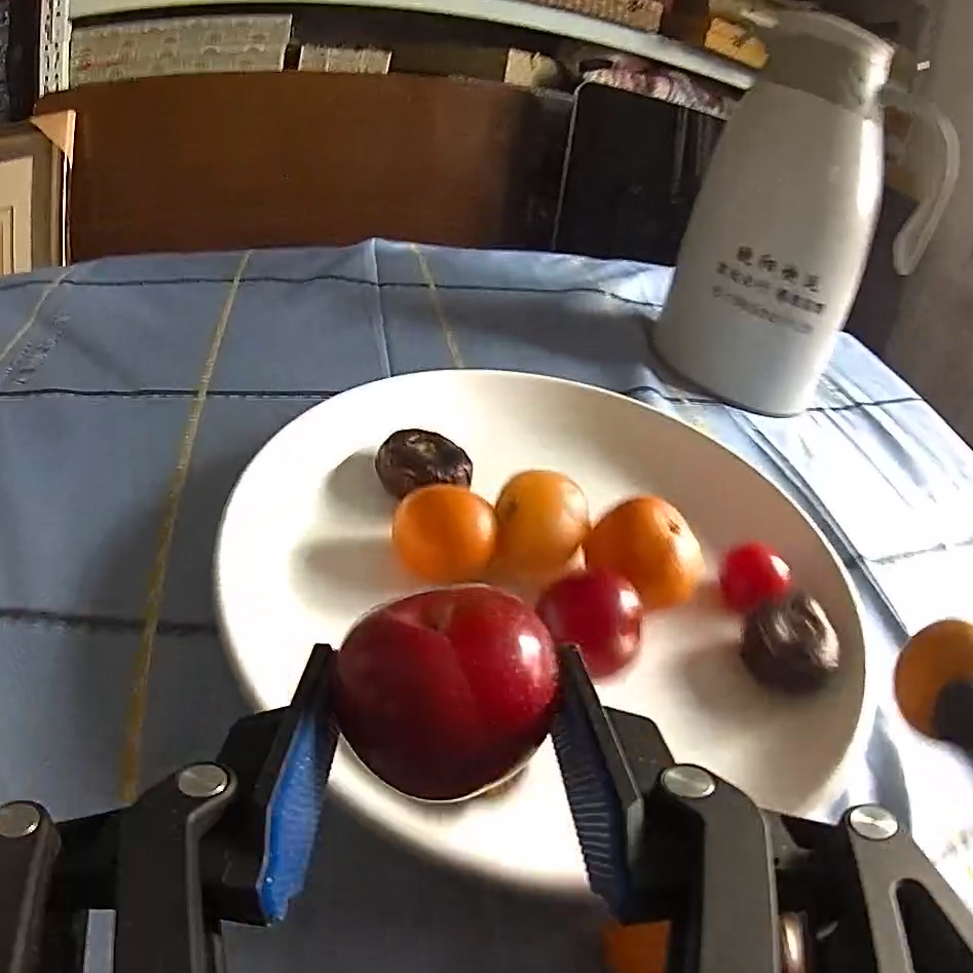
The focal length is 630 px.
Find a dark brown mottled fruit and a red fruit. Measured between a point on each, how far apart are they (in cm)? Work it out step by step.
Dark brown mottled fruit: at (414, 458), depth ≈ 26.6 cm
Red fruit: at (443, 695), depth ≈ 9.8 cm
Offset across the image ≈ 5.2 cm
Depth offset = 26.6 - 9.8 = 16.8 cm
Straight-line distance = sqrt(offset across the image^2 + depth offset^2) = sqrt(5.2^2 + 16.8^2) = 17.6 cm
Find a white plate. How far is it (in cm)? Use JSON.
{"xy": [306, 560], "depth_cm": 23.7}
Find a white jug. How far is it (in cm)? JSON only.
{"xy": [780, 231], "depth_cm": 34.6}
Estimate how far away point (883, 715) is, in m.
0.223
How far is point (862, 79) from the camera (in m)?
0.276
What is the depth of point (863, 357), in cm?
52.5
